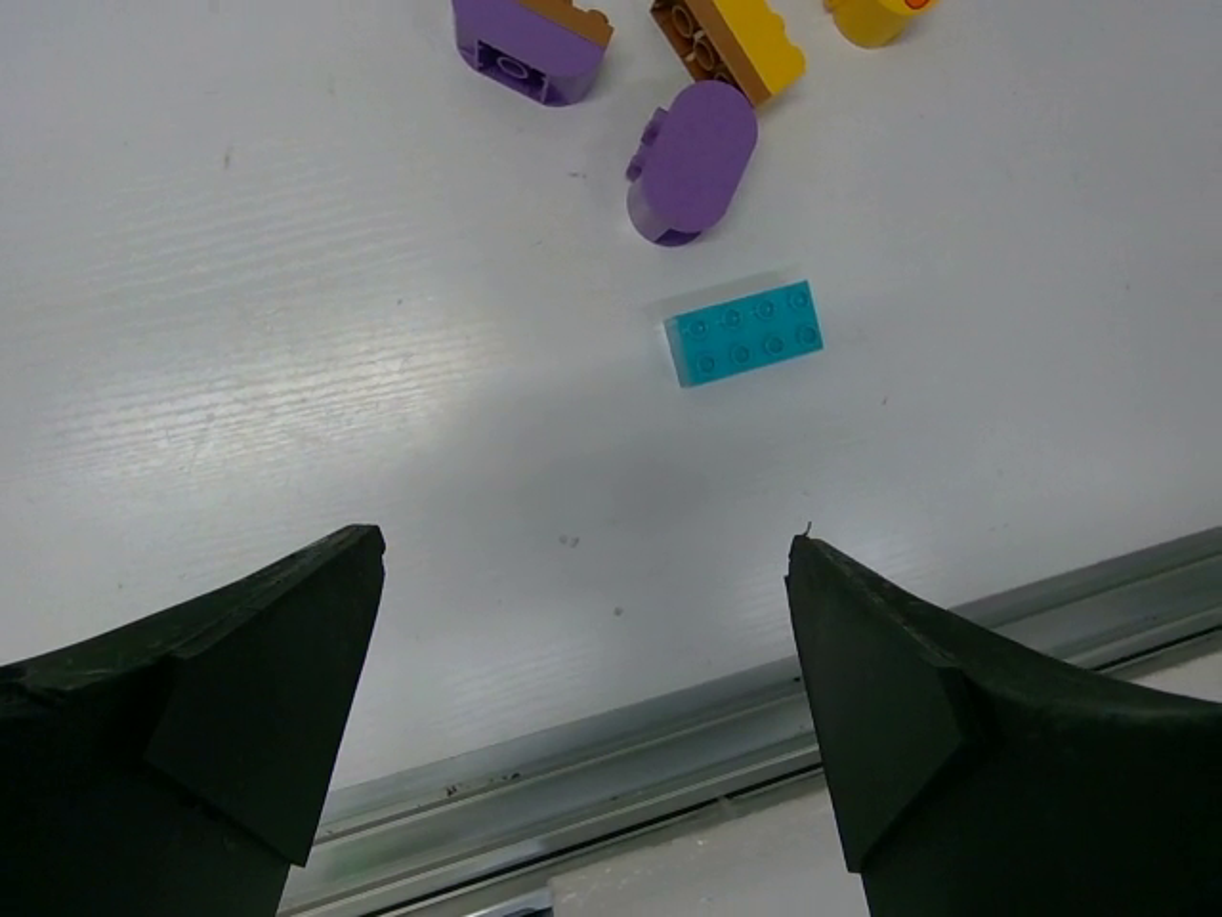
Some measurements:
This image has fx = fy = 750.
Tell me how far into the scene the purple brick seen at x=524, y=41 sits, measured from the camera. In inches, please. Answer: Roughly 11.3 inches from the viewpoint.
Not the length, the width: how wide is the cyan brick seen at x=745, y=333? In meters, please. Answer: Approximately 0.030 meters.
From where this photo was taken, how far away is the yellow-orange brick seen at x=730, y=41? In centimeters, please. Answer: Maybe 30.2 centimeters.
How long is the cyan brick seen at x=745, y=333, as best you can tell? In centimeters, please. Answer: Looks like 6.6 centimeters.
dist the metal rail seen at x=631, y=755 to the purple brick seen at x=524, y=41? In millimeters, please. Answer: Close to 314 millimeters.
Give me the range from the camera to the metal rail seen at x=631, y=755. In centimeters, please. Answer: 35.9 centimeters or so.
